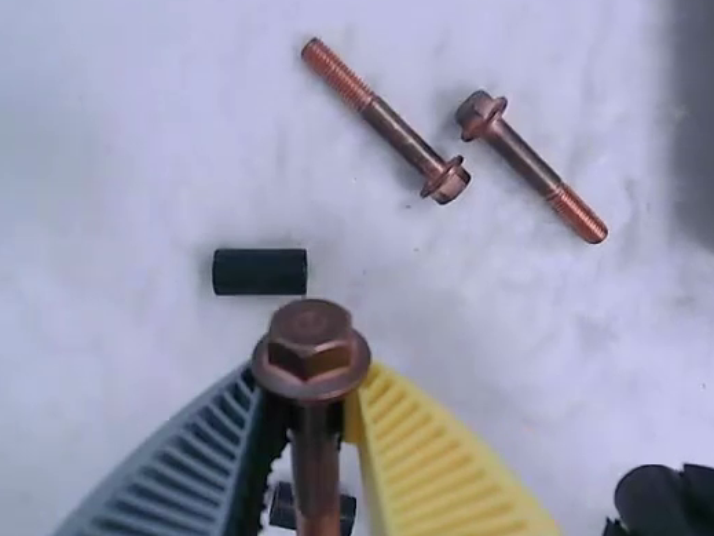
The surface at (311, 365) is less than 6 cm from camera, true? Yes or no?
no
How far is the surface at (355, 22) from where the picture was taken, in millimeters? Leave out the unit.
226
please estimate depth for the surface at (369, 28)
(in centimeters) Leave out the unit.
22.7
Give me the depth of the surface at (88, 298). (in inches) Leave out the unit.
9.5
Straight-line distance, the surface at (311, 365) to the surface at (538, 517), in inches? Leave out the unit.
1.8
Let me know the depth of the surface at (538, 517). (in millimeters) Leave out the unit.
86
